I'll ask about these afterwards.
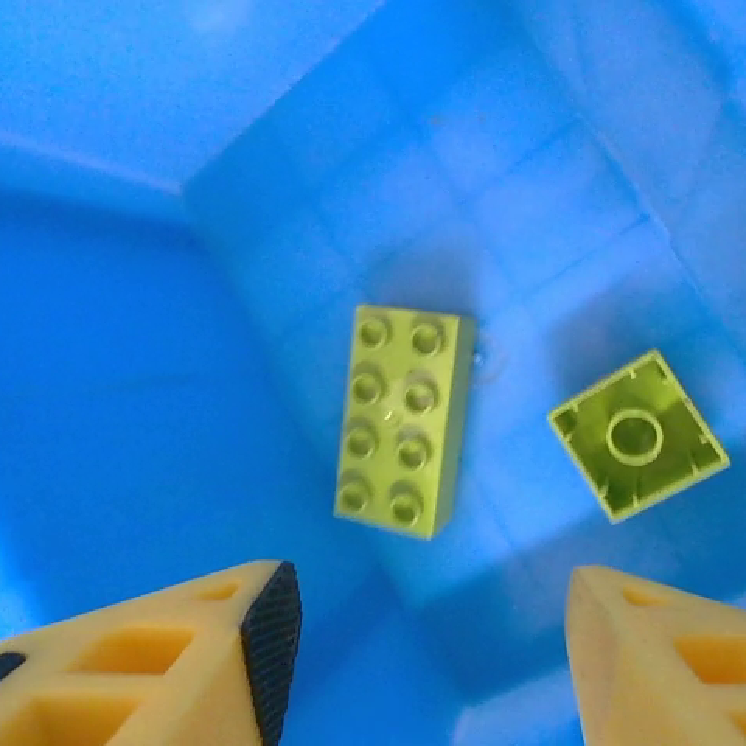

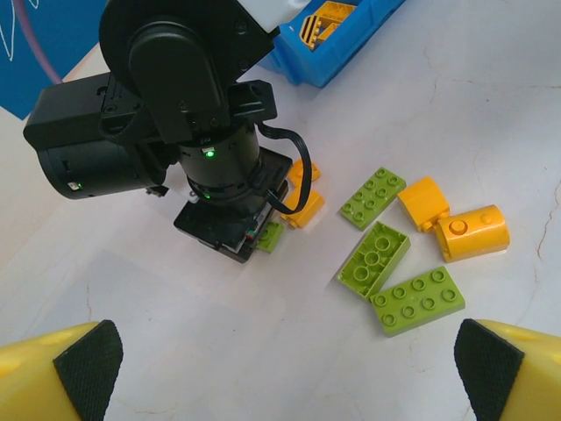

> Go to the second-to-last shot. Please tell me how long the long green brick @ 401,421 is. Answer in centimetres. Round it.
About 7 cm.
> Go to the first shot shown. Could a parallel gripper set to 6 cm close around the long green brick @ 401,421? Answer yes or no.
yes
